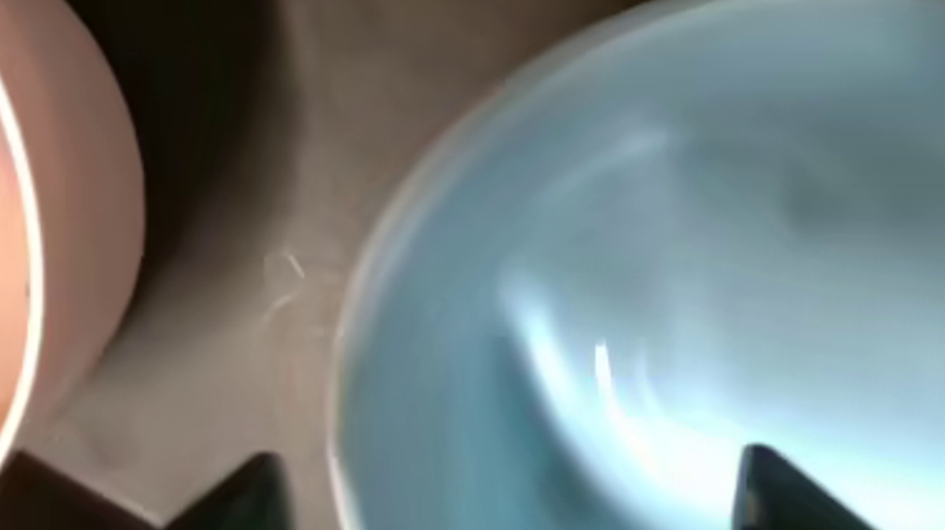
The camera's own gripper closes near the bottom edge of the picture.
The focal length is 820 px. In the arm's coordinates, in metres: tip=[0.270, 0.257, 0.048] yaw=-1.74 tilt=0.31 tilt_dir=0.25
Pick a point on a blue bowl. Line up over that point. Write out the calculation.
Blue bowl: pixel (860, 222)
Where the gripper would land: (525, 415)
Offset right in the image ≈ 0.053 m
Offset up in the image ≈ 0.030 m
Image right, in the arm's axes = (cos(yaw), sin(yaw)) = (cos(-1.74), sin(-1.74)) = (-0.168, -0.986)
Image up, in the arm's axes = (-sin(yaw), cos(yaw)) = (0.986, -0.168)
Move = offset right · image right + offset up · image up = 0.053 · (-0.168, -0.986) + 0.030 · (0.986, -0.168) = (0.021, -0.057) m
Target = tip + move = (0.270, 0.257) + (0.021, -0.057) = (0.291, 0.200) m
Distance to move = √(0.021² + (-0.057)²) = 0.061 m
Lined up to begin with (within 0.02 m)? 0.061 ≥ 0.02, so no
